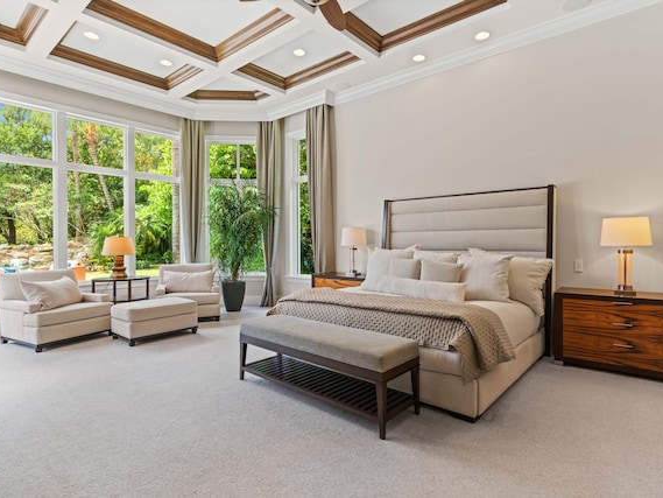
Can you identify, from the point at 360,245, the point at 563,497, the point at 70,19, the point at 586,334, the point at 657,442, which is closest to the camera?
the point at 563,497

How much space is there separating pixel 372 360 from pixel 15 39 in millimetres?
5661

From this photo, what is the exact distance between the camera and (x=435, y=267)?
3.74 meters

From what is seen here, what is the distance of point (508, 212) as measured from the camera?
417cm

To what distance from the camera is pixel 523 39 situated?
4180mm

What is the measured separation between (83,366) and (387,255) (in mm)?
3220

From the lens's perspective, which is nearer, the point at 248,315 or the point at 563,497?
the point at 563,497

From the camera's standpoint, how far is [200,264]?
20.8ft

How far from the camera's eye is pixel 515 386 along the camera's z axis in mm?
3036

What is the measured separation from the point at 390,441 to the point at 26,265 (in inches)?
222

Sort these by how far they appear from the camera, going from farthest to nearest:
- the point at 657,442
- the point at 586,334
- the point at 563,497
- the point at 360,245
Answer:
the point at 360,245 > the point at 586,334 > the point at 657,442 > the point at 563,497

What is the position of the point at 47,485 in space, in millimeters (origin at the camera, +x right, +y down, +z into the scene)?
(-1370, 1141, 1856)

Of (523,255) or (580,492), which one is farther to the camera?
(523,255)

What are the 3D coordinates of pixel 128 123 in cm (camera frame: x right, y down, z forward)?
(-330, -205, 624)

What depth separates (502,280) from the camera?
3.50 metres

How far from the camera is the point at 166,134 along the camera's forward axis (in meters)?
6.73

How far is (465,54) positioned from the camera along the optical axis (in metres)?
4.60

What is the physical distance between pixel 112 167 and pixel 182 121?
142cm

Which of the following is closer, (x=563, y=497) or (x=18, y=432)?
(x=563, y=497)

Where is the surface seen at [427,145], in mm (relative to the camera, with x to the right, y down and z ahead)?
(1290, -1397, 5060)

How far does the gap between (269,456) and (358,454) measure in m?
0.49

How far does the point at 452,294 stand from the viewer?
3371 millimetres

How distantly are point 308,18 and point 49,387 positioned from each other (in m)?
4.11
